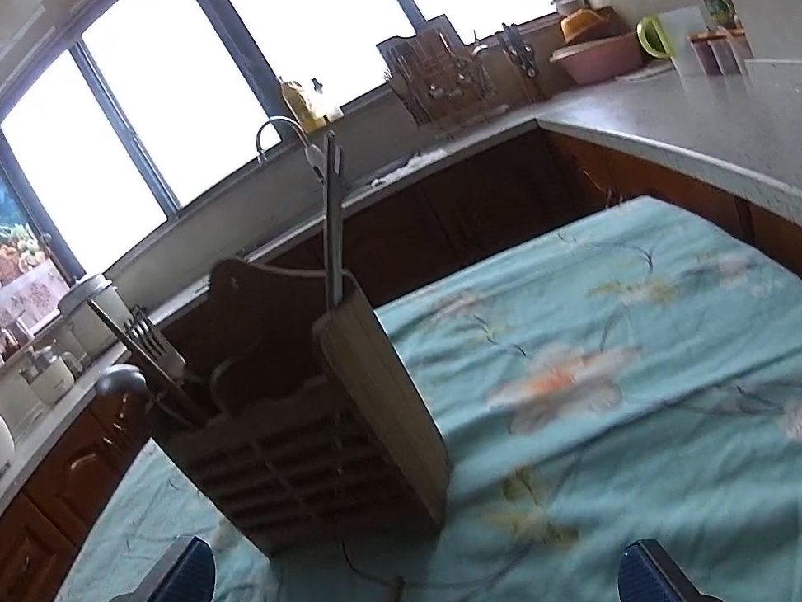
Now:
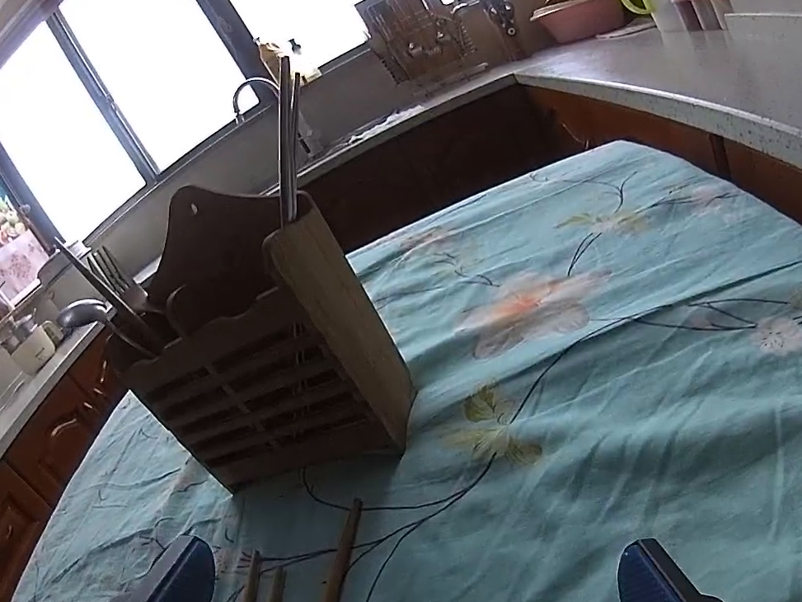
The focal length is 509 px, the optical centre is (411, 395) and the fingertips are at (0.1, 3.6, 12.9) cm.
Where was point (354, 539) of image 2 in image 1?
out of view
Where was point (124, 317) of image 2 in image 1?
[161, 383]
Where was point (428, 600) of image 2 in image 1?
out of view
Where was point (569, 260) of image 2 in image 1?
[602, 332]
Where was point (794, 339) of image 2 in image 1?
out of view
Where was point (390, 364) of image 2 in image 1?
[431, 447]
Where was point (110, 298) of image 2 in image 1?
[146, 362]
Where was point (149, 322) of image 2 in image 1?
[189, 393]
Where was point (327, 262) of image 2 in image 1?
[372, 347]
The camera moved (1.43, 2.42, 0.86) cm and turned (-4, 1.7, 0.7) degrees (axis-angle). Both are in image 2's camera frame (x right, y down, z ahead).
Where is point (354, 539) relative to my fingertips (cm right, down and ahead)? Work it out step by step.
Match in image 1: out of view, so can't triangulate
Estimated depth ≈ 23.7 cm
Right of the camera ≈ -2.7 cm
Down from the camera ≈ 6.9 cm
Offset = (right, down, depth) - fingertips = (-2.7, 6.9, 23.7) - (0.1, 3.6, 12.9) = (-2.8, 3.3, 10.8) cm
If I closed now, would that point be between the fingertips? no
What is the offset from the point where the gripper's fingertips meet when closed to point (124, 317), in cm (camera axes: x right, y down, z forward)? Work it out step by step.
Match in image 1: (161, 383)
Lens distortion: too large to triangulate
Estimated depth ≈ 27.4 cm
Right of the camera ≈ -17.7 cm
Down from the camera ≈ -4.8 cm
Offset = (right, down, depth) - fingertips = (-17.7, -4.8, 27.4) - (0.1, 3.6, 12.9) = (-17.8, -8.4, 14.5) cm
If I closed now, would that point be between the fingertips? no
